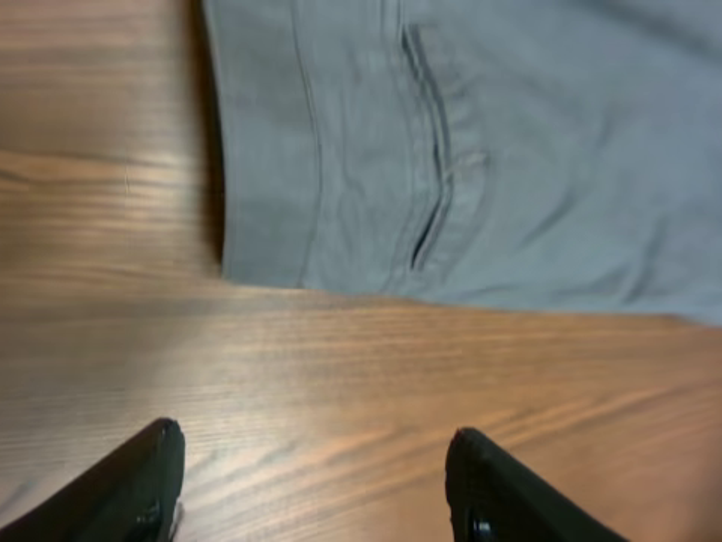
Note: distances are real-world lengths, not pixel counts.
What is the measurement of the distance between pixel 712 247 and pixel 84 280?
41.7 cm

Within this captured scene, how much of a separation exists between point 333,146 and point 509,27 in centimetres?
14.4

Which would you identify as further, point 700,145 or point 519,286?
point 700,145

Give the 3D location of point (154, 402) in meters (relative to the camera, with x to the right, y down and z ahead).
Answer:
(-0.110, 0.070, 0.251)

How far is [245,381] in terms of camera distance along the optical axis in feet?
0.886

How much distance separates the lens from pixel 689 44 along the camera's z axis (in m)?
0.347

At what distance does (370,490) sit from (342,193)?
20.4cm

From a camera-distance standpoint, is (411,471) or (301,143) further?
(411,471)

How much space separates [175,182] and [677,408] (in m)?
0.445

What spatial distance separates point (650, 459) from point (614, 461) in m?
0.045

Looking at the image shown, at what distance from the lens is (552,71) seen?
12.01 inches

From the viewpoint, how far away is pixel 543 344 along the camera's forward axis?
0.358 meters

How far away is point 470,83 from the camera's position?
0.877 feet

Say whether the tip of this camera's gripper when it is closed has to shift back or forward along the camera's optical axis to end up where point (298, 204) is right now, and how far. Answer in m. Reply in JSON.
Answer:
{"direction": "forward", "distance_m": 0.125}

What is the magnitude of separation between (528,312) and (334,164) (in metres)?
0.191

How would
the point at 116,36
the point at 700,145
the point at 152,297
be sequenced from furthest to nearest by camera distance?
the point at 700,145 → the point at 152,297 → the point at 116,36

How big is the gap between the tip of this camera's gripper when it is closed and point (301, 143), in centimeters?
15.5

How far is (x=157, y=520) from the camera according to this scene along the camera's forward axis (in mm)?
81

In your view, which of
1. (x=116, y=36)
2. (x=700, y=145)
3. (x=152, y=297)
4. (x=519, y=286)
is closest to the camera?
(x=116, y=36)

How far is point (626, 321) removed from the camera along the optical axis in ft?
1.273

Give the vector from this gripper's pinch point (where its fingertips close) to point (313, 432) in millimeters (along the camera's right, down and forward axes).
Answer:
(-20, 64, 200)

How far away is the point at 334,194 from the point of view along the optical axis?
0.226m

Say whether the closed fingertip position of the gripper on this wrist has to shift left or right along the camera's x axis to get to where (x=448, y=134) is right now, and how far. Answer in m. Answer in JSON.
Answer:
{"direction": "right", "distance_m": 0.053}

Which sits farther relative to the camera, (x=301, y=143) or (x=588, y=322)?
(x=588, y=322)

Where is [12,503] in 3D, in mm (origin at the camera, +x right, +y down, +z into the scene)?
(-177, 118, 231)

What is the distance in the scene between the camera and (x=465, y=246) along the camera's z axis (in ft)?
0.880

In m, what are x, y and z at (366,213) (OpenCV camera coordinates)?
(0.002, -0.028, 0.237)
